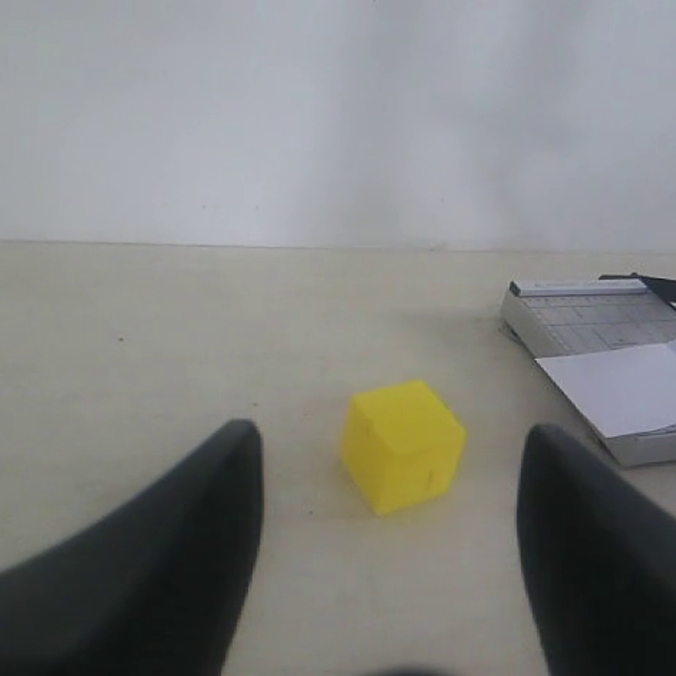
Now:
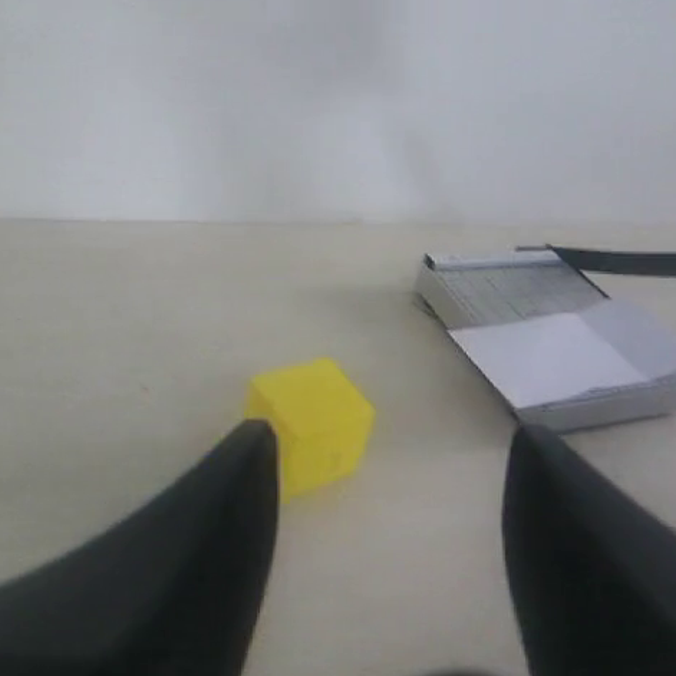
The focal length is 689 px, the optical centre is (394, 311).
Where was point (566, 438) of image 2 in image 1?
[655, 469]
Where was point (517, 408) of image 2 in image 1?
[606, 437]
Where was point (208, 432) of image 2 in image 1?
[308, 447]
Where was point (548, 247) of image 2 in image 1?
[635, 276]
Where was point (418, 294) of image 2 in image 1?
[504, 321]
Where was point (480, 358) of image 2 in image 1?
[568, 385]
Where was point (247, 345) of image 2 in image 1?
[342, 365]
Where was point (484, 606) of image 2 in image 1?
hidden
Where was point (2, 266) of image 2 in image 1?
[123, 287]
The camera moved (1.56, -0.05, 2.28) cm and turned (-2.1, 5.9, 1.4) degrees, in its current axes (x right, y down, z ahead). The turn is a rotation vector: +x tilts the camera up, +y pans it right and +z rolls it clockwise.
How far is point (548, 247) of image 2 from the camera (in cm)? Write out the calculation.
Match in image 1: (635, 276)
Lens distortion: small
Without the rotation = (635, 276) rotated by (2.1, -5.9, -1.4) degrees = (557, 247)
Disparity in x = 557 - 548 = 9 px, too small to triangulate
Depth by eye ~ 76.3 cm
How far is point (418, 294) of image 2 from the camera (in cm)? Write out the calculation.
Match in image 1: (504, 321)
Lens distortion: small
Without the rotation = (504, 321) rotated by (2.1, -5.9, -1.4) degrees = (432, 294)
Disparity in x = 432 - 418 = 14 px
Pixels from centre = 432 - 394 = 38 px
Depth = (focal length * move right - pixels from centre * move ahead) / disparity = (689 * 1.56 - 38 * 2.28) / 14 = (1074.84 - 86.64) / 14 = 988.2 / 14 = 70.6 cm
